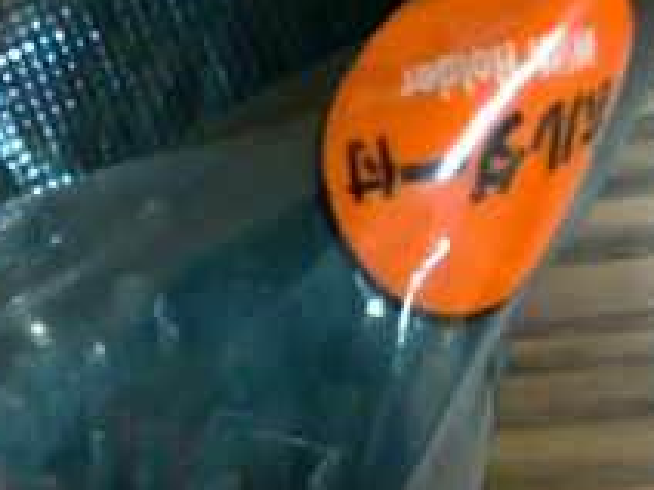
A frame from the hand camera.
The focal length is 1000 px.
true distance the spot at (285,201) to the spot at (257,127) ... 4 millimeters
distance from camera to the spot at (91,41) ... 55 millimeters
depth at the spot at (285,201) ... 56 millimeters
